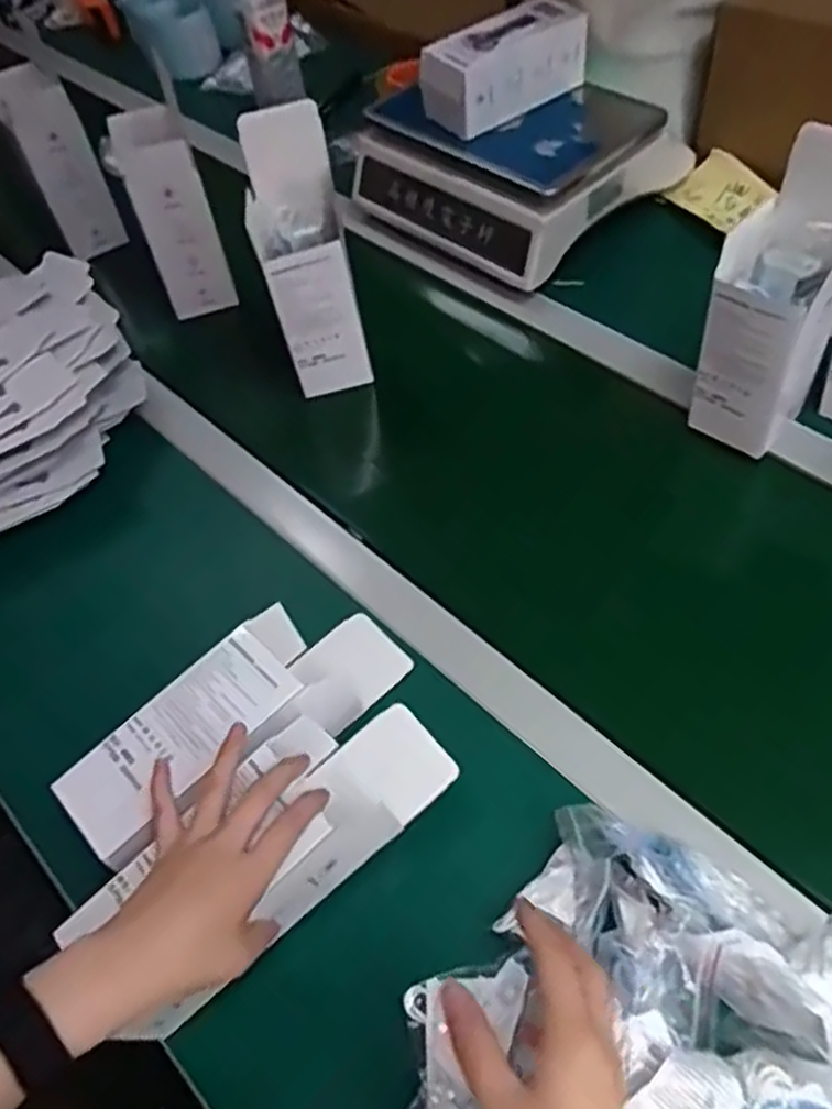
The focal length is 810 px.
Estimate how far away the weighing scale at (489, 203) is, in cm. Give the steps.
Edges: (353, 175), (690, 171)
Physical span ≈ 37.9 cm
Span in the image = √((690 − 353)² + (175 − 171)²) = 337 px
Depth = focal length × physical span ÷ span in the image = 810 × 37.9 ÷ 337 = 91.1 cm
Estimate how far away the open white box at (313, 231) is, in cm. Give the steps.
Edges: (270, 106), (328, 395)
Physical span ≈ 27.0 cm
Span in the image = √((328 − 270)² + (395 − 106)²) = 295 px
Depth = focal length × physical span ÷ span in the image = 810 × 27.0 ÷ 295 = 74.1 cm
